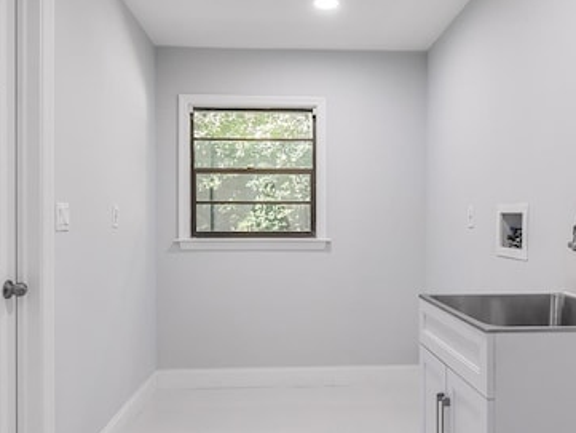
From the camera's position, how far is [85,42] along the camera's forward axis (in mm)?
2659

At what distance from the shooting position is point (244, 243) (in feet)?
13.5

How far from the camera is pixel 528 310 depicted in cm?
212

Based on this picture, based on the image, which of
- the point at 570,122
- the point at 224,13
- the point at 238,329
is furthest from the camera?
the point at 238,329

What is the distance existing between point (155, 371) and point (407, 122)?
8.32 ft

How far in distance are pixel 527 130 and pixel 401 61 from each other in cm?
187

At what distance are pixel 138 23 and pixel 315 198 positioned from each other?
5.44 ft

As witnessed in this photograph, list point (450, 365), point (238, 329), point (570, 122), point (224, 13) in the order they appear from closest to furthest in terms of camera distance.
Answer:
point (450, 365) < point (570, 122) < point (224, 13) < point (238, 329)

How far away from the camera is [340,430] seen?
3203 millimetres

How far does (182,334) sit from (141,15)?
215 centimetres

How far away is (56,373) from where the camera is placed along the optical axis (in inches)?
91.0

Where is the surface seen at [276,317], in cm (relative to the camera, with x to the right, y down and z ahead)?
(-8, 73, 414)

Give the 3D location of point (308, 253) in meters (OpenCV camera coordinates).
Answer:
(0.15, 0.27, 4.15)

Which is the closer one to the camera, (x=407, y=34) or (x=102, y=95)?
(x=102, y=95)

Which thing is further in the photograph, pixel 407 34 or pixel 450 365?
pixel 407 34

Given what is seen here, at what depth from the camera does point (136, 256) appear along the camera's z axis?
3.59 meters

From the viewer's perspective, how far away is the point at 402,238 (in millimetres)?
4181

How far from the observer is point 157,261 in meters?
4.12

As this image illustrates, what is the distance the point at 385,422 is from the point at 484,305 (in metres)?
1.53

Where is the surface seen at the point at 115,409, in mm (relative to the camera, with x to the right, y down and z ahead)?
(-928, 1044, 3118)

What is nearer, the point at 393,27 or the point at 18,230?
the point at 18,230

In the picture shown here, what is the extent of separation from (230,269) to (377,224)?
1.11m

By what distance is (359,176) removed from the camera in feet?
13.7
